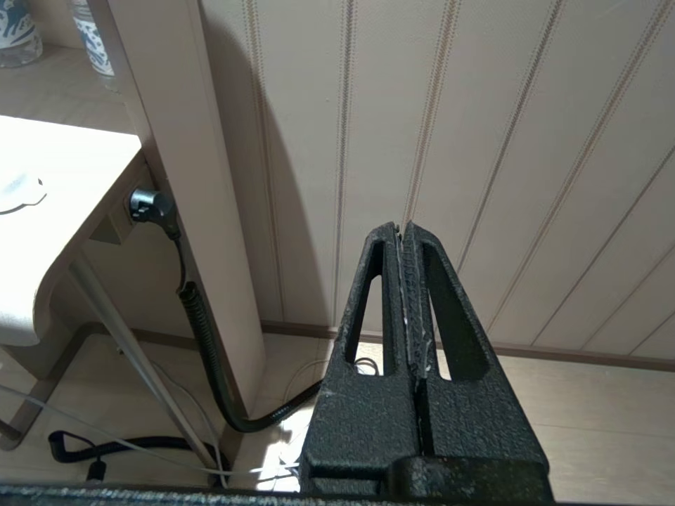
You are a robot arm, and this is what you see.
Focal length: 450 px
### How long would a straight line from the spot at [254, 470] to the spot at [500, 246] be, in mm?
Best guess: 705 mm.

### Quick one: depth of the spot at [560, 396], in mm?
Close to 1050 mm.

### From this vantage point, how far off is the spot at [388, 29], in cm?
Close to 55.5 cm.

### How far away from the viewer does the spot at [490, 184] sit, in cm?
It's roughly 70.8 cm from the lens.

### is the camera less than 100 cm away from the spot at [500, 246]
Yep

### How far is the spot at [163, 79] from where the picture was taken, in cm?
Roughly 45.2 cm.

